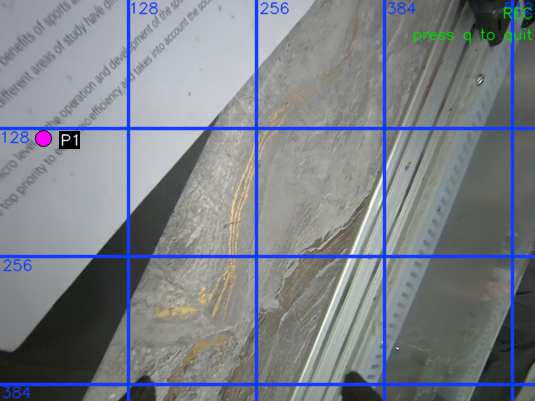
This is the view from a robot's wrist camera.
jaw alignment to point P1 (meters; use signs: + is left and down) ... [0.071, -0.076]
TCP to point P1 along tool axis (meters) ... 0.037
